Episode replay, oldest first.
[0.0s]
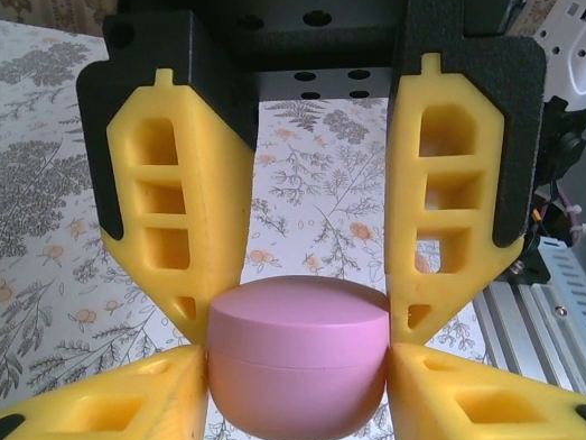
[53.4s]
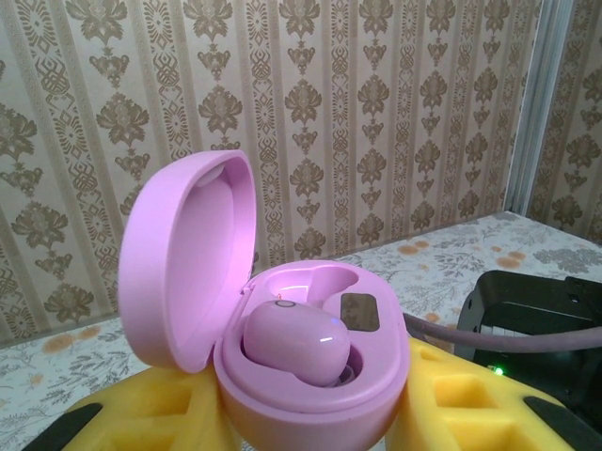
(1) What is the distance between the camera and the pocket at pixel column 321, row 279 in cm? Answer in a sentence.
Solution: Looking through the camera, the pocket at pixel column 321, row 279 is about 10.6 centimetres away.
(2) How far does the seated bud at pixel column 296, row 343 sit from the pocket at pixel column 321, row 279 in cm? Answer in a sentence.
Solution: Measured point to point, the pocket at pixel column 321, row 279 and the seated bud at pixel column 296, row 343 are 4.1 centimetres apart.
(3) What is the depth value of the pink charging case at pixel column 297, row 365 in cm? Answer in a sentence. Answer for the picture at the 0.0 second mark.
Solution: Along the camera's viewing axis, the pink charging case at pixel column 297, row 365 is 7.9 centimetres out.
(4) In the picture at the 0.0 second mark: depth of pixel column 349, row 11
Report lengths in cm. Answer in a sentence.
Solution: The z-distance from the camera to pixel column 349, row 11 is 9.6 centimetres.
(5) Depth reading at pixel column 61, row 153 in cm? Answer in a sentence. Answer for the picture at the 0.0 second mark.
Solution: Along the camera's viewing axis, pixel column 61, row 153 is 42.6 centimetres out.
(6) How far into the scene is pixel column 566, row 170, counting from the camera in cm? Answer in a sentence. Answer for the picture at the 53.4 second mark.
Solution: Pixel column 566, row 170 lies at roughly 81.1 centimetres from the camera.
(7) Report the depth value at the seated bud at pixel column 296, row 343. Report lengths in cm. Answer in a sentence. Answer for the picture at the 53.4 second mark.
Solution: Relative to the camera, the seated bud at pixel column 296, row 343 sits at a depth of 6.5 centimetres.
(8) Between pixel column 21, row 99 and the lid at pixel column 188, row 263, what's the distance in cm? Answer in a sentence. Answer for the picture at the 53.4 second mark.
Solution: Between pixel column 21, row 99 and the lid at pixel column 188, row 263, the distance is 54.4 centimetres.
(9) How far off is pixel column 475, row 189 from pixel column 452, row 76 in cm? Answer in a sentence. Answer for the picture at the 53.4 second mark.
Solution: Pixel column 452, row 76 and pixel column 475, row 189 sit about 28.0 centimetres from each other.
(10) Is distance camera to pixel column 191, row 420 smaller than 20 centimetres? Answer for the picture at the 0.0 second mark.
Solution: yes
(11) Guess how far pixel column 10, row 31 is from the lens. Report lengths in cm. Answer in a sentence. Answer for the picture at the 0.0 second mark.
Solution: Pixel column 10, row 31 lies at roughly 57.7 centimetres from the camera.
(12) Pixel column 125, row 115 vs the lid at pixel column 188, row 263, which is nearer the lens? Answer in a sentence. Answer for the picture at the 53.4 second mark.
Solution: Between pixel column 125, row 115 and the lid at pixel column 188, row 263, the lens is nearest to the lid at pixel column 188, row 263.
